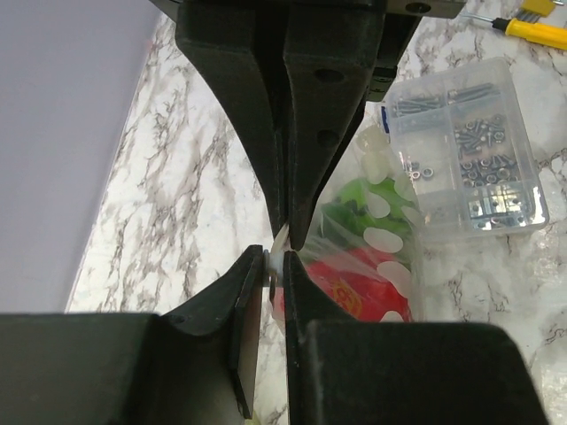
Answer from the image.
**how far away is the surface at x=501, y=317 from the camera in this shot
Give it in mm.**
348 mm

**How far off is the surface at x=393, y=86 from whoever took this picture in mm?**
458 mm

**Is the distance from the camera to the surface at x=409, y=36 smaller than the distance from the camera to the surface at x=187, y=260?**
Yes

